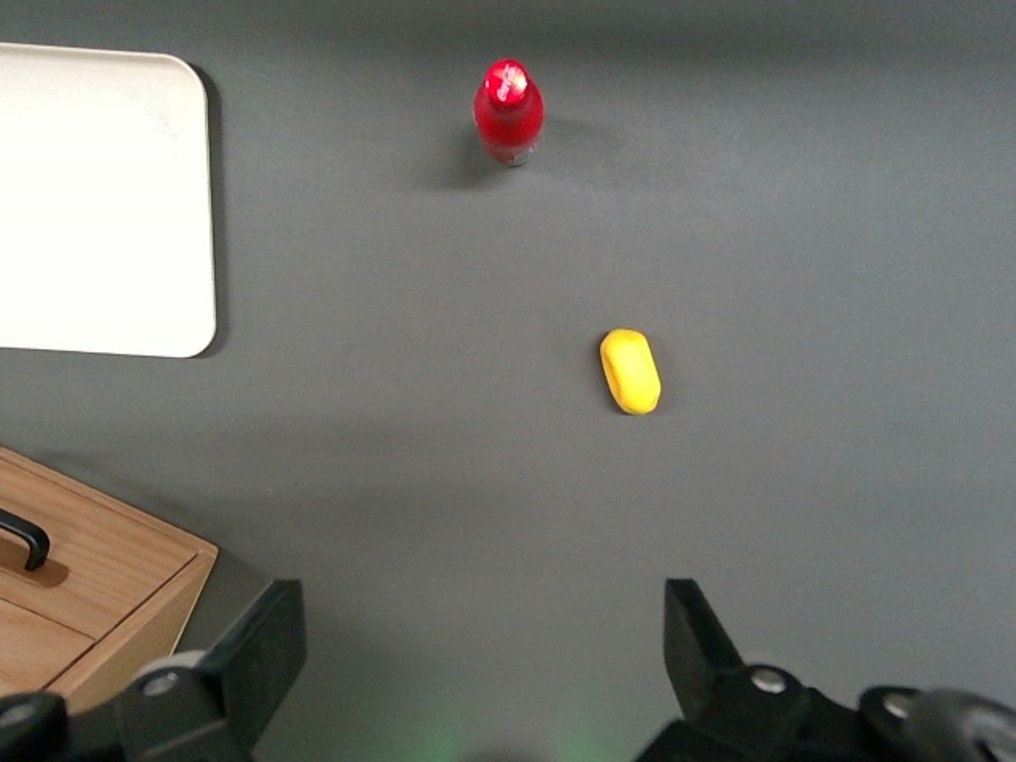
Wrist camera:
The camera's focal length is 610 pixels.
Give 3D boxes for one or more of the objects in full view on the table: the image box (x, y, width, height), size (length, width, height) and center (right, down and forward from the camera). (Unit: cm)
- red bottle: [473, 59, 72, 108], [4.7, 4.7, 16.9], [0.1, -19.1, 46.7] cm
- yellow object: [600, 329, 62, 85], [7.7, 4.4, 4.5], [11.1, -1.1, 56.8] cm

